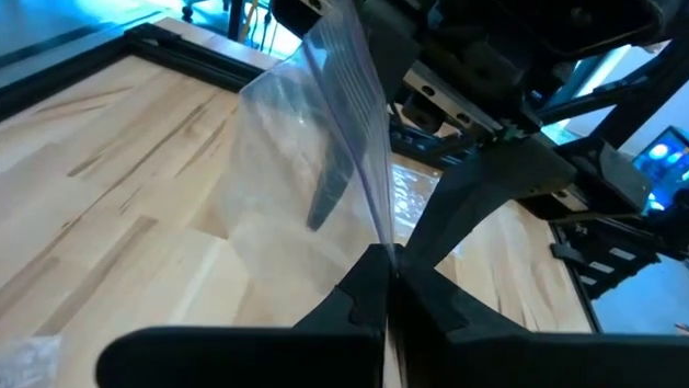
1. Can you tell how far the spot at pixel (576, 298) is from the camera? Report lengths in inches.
Maybe 18.5 in.
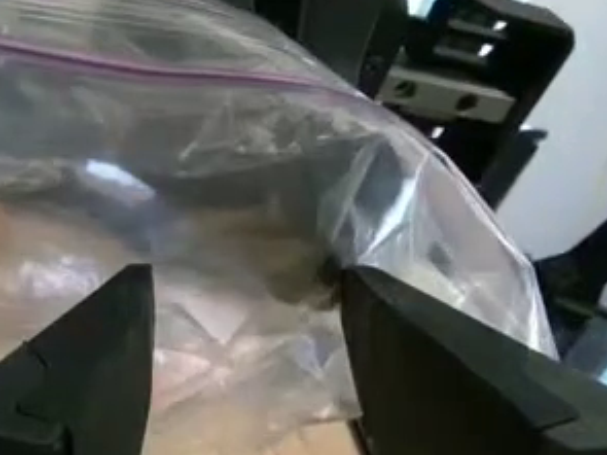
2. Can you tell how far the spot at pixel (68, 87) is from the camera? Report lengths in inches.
Maybe 4.1 in.
